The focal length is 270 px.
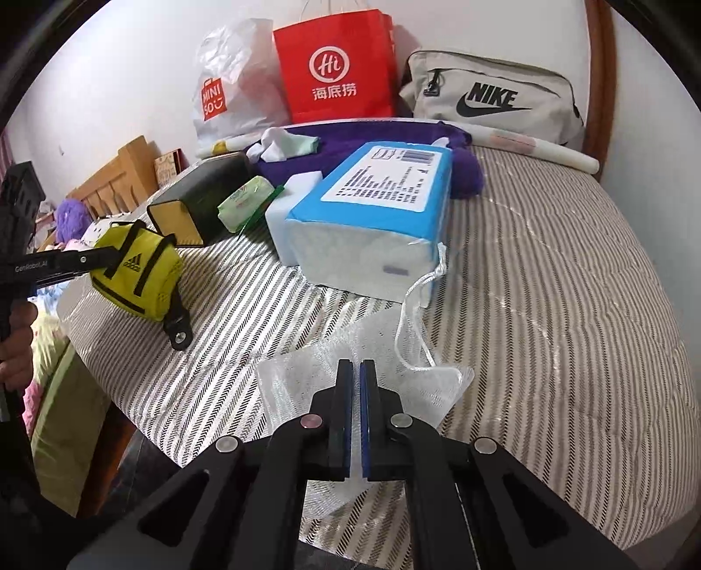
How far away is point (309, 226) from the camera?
0.151 metres

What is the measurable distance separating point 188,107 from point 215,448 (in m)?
0.996

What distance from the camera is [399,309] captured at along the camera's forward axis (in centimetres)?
17.0

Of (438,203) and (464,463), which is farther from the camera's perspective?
(438,203)

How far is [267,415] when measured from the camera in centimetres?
13.8

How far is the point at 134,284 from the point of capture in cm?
16.7

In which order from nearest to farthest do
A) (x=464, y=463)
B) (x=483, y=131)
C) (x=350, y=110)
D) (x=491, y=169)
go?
(x=464, y=463) < (x=491, y=169) < (x=483, y=131) < (x=350, y=110)

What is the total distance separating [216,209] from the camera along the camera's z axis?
25.7 centimetres

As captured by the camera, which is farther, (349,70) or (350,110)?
(350,110)

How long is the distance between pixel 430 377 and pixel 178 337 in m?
0.186

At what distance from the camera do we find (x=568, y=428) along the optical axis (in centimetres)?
10.8

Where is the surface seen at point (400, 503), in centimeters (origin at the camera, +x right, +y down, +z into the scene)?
(2.2, 10.0, 10.3)

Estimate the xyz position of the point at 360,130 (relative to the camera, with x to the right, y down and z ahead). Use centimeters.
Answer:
(0.9, -29.2, 40.8)

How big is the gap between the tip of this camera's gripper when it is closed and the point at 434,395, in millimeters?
43

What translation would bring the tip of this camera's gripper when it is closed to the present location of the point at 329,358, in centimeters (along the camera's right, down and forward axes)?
(-1.7, -0.2, 2.5)

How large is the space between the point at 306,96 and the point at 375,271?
1.719 feet

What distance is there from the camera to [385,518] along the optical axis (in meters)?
0.099

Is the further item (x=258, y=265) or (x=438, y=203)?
(x=258, y=265)

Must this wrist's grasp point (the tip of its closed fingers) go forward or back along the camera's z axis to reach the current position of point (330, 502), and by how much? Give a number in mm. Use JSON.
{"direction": "back", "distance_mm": 26}

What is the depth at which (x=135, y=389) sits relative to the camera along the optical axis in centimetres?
15.4

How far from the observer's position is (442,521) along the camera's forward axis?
0.041 m

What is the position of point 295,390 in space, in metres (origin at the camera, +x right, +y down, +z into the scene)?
(-0.034, 0.052, 0.144)

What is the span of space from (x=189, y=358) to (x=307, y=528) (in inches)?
5.55

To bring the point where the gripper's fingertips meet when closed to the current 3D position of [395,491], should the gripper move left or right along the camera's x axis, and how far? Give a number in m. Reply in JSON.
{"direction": "right", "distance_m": 0.019}

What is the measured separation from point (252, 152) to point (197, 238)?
7.55 inches

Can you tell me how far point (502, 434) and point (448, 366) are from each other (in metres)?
0.052

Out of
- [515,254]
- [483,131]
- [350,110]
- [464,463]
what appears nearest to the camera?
[464,463]
